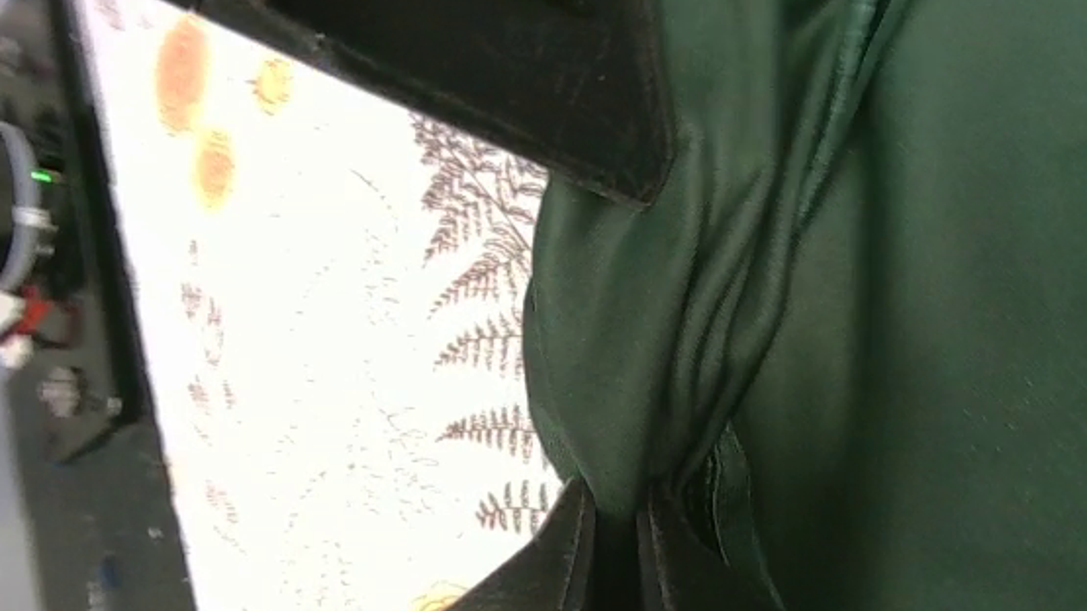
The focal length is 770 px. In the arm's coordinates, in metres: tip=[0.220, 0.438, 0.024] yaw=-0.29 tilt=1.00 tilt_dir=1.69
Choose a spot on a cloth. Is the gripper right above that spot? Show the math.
Cloth: pixel (950, 290)
Going straight down, the gripper lands at: (641, 493)
Gap right in the picture ≈ 0.059 m
Gap up in the picture ≈ 0.036 m
Picture right, in the arm's axes = (cos(yaw), sin(yaw)) = (cos(-0.29), sin(-0.29)) = (0.958, -0.286)
Picture up, in the arm's axes = (-sin(yaw), cos(yaw)) = (0.286, 0.958)
Move = gap right × picture right + gap up × picture up = 0.059 × (0.958, -0.286) + 0.036 × (0.286, 0.958) = (0.067, 0.018) m
Goal = tip + move = (0.220, 0.438) + (0.067, 0.018) = (0.287, 0.456) m
Length of the move = √(0.067² + 0.018²) = 0.069 m
Lined up (within 0.02 m)? 0.069 ≥ 0.02, so no
